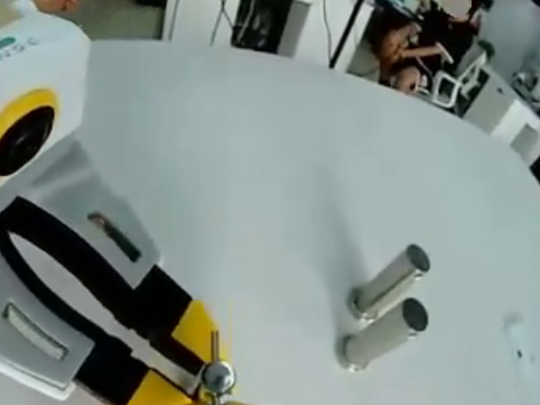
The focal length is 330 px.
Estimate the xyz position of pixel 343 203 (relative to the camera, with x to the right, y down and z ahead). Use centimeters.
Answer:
(6.6, -0.1, 29.2)

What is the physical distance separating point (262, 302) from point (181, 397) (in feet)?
0.321

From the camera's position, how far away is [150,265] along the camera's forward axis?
12.3 cm

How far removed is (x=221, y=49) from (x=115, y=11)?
9.544 ft

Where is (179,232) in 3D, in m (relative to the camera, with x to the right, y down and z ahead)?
(-0.060, 0.020, 0.215)

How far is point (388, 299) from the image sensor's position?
0.202 metres

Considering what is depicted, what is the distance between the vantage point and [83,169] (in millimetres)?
116

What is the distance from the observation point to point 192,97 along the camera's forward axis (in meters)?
0.336

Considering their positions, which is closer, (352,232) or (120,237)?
(120,237)

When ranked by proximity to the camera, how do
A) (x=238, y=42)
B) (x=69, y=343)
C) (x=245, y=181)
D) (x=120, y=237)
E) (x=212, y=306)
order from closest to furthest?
1. (x=69, y=343)
2. (x=120, y=237)
3. (x=212, y=306)
4. (x=245, y=181)
5. (x=238, y=42)

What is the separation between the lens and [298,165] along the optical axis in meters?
0.307

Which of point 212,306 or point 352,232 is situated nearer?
point 212,306

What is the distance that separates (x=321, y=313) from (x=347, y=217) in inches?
3.95

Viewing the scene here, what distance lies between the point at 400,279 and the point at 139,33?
8.621 ft

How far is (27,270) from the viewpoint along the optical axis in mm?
89

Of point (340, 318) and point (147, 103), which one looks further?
point (147, 103)

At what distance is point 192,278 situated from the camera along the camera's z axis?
0.196m

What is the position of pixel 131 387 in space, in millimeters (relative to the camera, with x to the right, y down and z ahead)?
(-47, 65, 96)

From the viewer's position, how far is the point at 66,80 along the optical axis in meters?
0.064

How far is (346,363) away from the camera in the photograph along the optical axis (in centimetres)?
19.0

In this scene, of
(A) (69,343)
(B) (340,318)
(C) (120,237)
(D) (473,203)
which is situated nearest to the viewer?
(A) (69,343)

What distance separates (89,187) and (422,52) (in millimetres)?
2381

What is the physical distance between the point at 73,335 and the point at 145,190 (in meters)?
0.152
